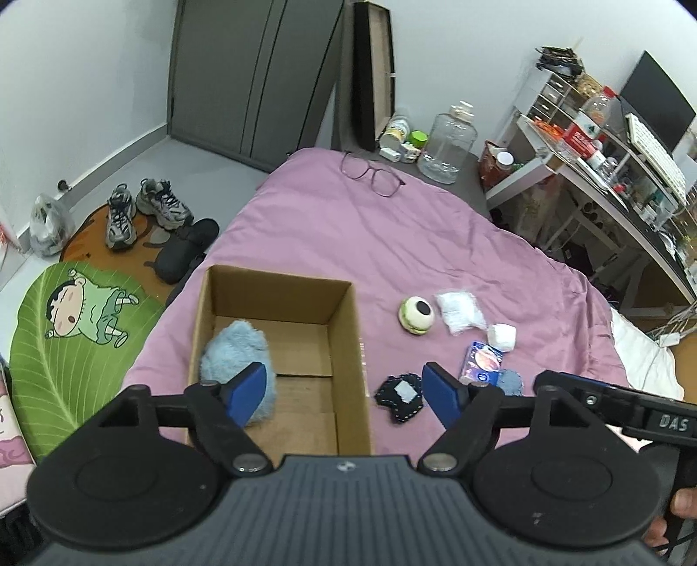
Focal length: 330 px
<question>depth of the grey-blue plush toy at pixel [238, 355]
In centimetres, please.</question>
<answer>27.9 cm</answer>
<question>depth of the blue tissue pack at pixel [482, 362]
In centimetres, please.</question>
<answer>42.2 cm</answer>
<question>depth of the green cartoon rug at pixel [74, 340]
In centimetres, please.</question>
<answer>67.7 cm</answer>
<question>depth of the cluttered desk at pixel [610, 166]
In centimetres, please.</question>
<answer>68.3 cm</answer>
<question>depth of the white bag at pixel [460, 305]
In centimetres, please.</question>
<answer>49.6 cm</answer>
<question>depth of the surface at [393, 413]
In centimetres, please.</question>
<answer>37.0 cm</answer>
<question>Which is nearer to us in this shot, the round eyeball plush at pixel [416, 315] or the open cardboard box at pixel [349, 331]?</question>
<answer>the open cardboard box</answer>
